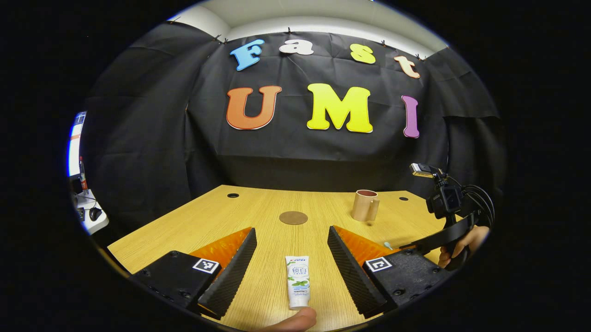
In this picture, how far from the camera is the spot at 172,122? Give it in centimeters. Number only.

56.4

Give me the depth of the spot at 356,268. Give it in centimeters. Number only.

6.9

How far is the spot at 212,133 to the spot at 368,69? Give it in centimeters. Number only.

102.1

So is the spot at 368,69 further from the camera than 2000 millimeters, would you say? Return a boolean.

False

